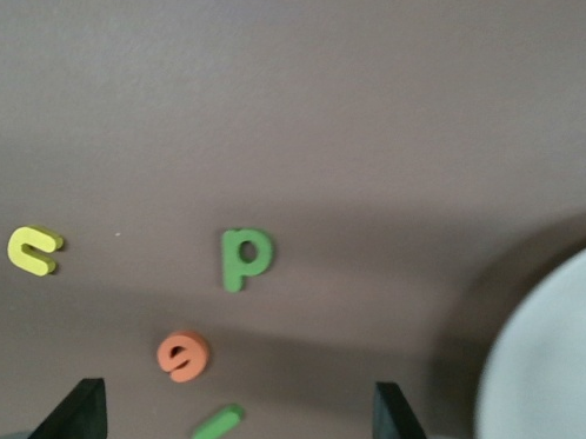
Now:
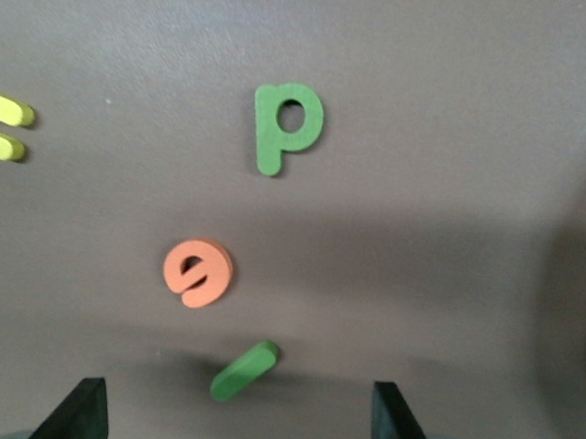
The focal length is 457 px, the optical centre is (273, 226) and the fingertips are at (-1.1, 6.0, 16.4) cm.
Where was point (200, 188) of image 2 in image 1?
[184, 298]
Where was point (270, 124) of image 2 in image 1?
[233, 257]
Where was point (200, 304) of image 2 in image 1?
[184, 379]
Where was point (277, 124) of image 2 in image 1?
[238, 257]
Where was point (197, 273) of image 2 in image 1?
[181, 358]
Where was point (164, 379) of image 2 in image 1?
[157, 432]
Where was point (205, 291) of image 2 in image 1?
[188, 370]
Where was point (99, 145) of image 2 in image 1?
[110, 264]
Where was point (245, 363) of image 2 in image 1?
[218, 420]
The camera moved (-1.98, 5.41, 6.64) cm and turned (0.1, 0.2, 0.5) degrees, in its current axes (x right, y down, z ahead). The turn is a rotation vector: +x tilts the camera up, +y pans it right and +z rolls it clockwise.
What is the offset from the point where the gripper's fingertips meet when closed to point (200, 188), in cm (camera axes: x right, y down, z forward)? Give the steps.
Same point in image 1: (184, 298)
Lens distortion: small
With the camera's turn undone = (184, 298) rotated by (-0.1, -0.2, -0.5) degrees = (183, 300)
Shift in y = 300 - 188 = 112 px
Pixels from centre = 300 - 226 = 74 px
Depth = (focal length * move down - pixels from centre * move ahead) / shift = (457 * 5.41 - 74 * 6.64) / 112 = (2472.37 - 491.36) / 112 = 1981.01 / 112 = 17.7 cm
Right of the camera = (x - centre x) * depth / focal length = (200 - 273) * 17.7 / 457 = -2.8 cm
Down from the camera = (y - centre y) * depth / focal length = (188 - 226) * 17.7 / 457 = -1.5 cm
Offset = (right, down, depth) - fingertips = (-2.8, -1.5, 17.7) - (-1.1, 6.0, 16.4) = (-1.7, -7.5, 1.3) cm
Between the fingers? no
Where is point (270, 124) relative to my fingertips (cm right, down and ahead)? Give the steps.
Same point in image 1: (233, 257)
Lens distortion: small
With the camera's turn undone = (233, 257) rotated by (-0.1, -0.2, -0.5) degrees = (232, 258)
Shift in y = 258 - 124 = 134 px
Pixels from centre = 258 - 226 = 32 px
Depth = (focal length * move down - pixels from centre * move ahead) / shift = (457 * 5.41 - 32 * 6.64) / 134 = (2472.37 - 212.48) / 134 = 2259.89 / 134 = 16.9 cm
Right of the camera = (x - centre x) * depth / focal length = (270 - 273) * 16.9 / 457 = -0.1 cm
Down from the camera = (y - centre y) * depth / focal length = (124 - 226) * 16.9 / 457 = -3.8 cm
Offset = (right, down, depth) - fingertips = (-0.1, -3.8, 16.9) - (-1.1, 6.0, 16.4) = (1.0, -9.8, 0.5) cm
Between the fingers? no
